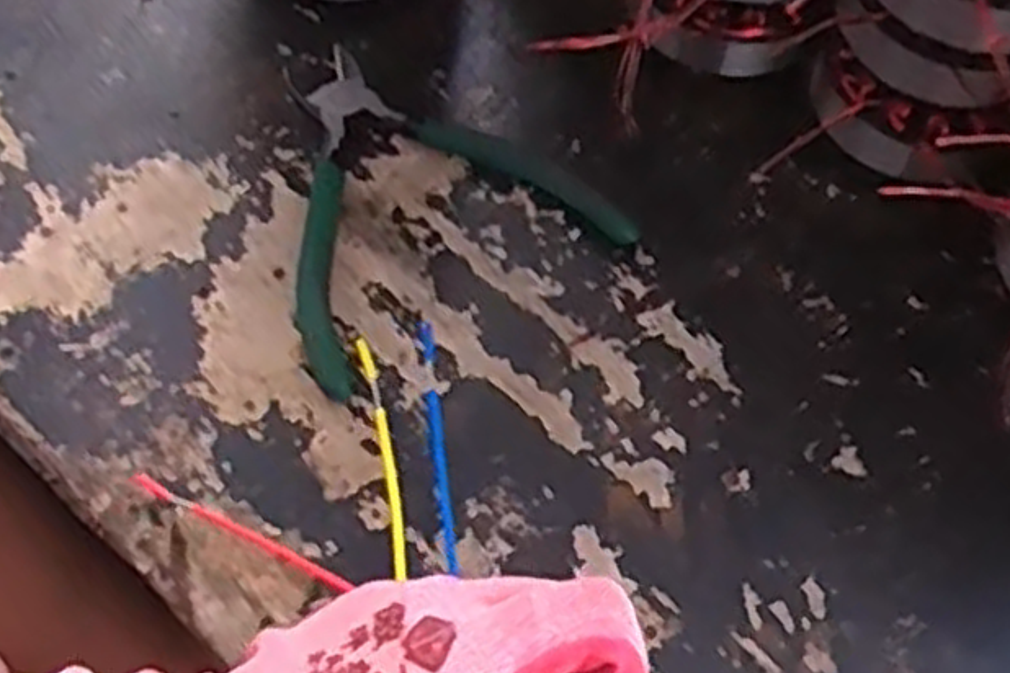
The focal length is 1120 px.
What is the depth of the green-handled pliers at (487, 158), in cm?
44.2
